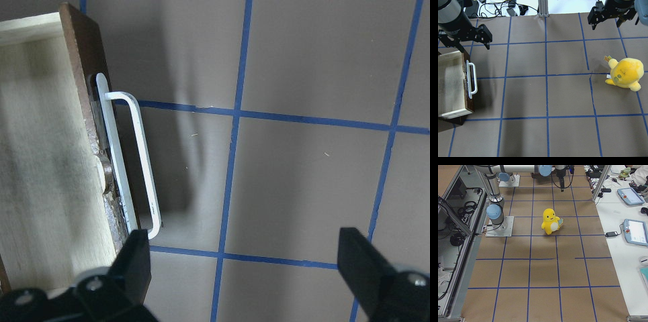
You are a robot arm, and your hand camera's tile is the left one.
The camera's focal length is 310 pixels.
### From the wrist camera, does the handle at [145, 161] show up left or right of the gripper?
Left, that's it.

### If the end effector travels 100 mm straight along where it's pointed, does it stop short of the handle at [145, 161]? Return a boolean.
true

